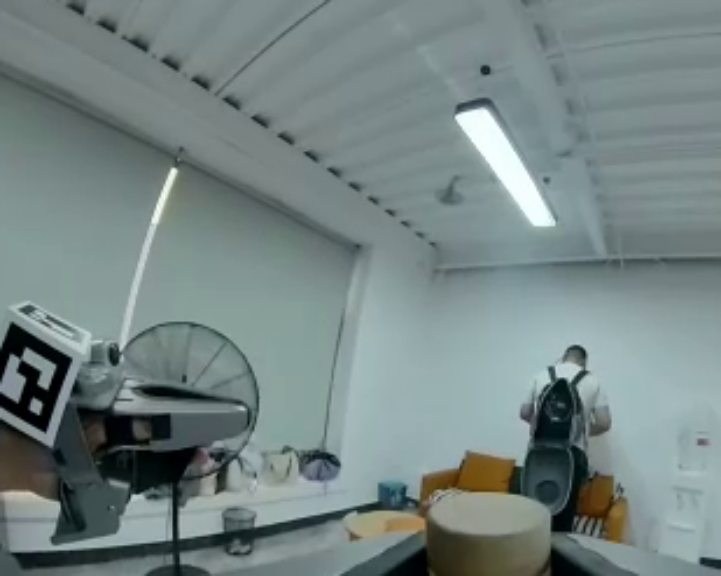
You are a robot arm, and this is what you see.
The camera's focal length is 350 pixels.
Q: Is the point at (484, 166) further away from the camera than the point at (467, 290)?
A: No
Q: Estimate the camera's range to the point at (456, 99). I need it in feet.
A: 6.8 ft
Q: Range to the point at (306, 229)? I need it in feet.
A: 11.5 ft
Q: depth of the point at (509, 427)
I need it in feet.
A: 10.1 ft
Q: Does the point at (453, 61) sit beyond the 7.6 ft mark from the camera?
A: No
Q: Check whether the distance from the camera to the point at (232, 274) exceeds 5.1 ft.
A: Yes
